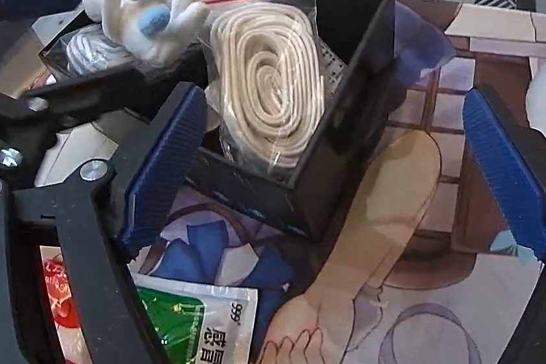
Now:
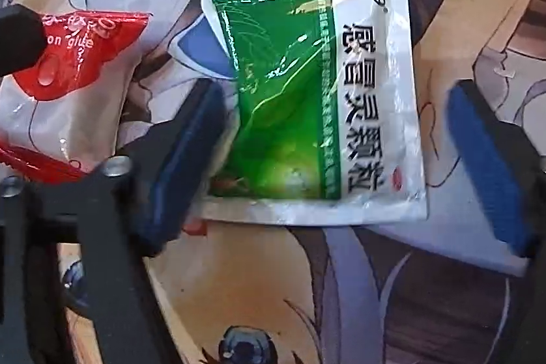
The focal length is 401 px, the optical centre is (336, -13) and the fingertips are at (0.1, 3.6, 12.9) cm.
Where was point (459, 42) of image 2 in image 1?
[345, 282]
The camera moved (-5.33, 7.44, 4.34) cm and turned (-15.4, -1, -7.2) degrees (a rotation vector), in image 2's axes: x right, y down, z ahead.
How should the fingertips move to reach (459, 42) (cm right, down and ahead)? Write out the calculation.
Same point in image 1: (345, 282)
Lens distortion: too large to triangulate
Estimated depth ~ 14.0 cm
Right of the camera ~ 4.5 cm
Down from the camera ~ 2.0 cm
Offset = (right, down, depth) - fingertips = (4.5, 2.0, 14.0) - (0.1, 3.6, 12.9) = (4.4, -1.6, 1.1) cm
Is that point where the fingertips would close? maybe
